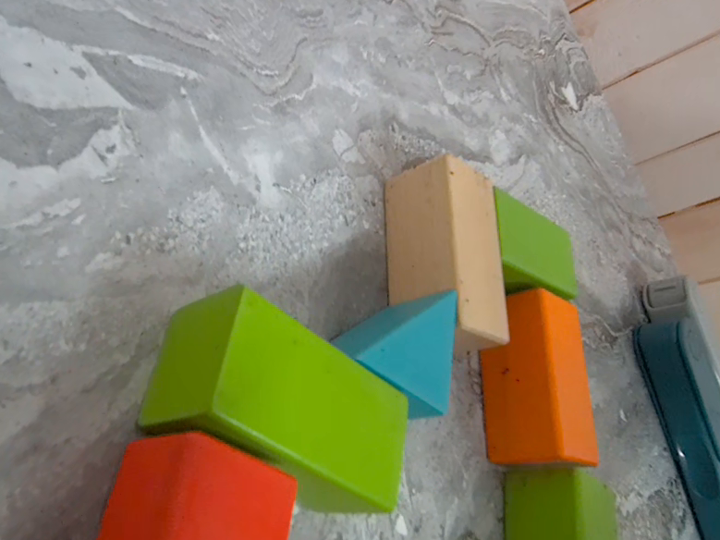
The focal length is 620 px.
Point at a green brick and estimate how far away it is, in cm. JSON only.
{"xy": [255, 382], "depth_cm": 13.4}
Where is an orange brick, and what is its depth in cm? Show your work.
Pixel: (532, 374)
Endpoints: (482, 383), (587, 374)
Apparent size = sqrt((587 - 482)^2 + (383 - 374)^2) = 105 px
Real size ≈ 4.0 cm
Distance = focal length * real size / apparent size = 620 * 4.0 / 105 = 23.6 cm
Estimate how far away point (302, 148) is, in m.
0.21
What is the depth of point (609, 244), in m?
0.39
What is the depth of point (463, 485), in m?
0.22
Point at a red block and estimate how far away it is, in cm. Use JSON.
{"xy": [193, 535], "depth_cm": 11.6}
